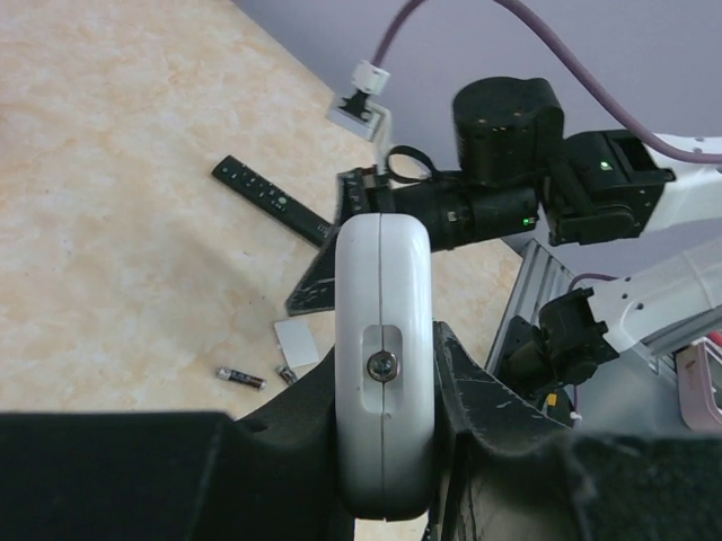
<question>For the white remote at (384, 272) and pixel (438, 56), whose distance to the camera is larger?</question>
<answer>I think pixel (438, 56).</answer>
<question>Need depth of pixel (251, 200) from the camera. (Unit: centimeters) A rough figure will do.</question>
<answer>Approximately 56 cm.</answer>
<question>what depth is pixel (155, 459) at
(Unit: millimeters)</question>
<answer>Roughly 34 mm.</answer>
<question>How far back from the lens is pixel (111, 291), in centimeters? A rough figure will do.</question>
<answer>43 cm or so.</answer>
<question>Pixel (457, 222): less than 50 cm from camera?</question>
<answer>yes</answer>
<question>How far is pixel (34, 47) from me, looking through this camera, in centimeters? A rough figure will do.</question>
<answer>Roughly 54 cm from the viewpoint.</answer>
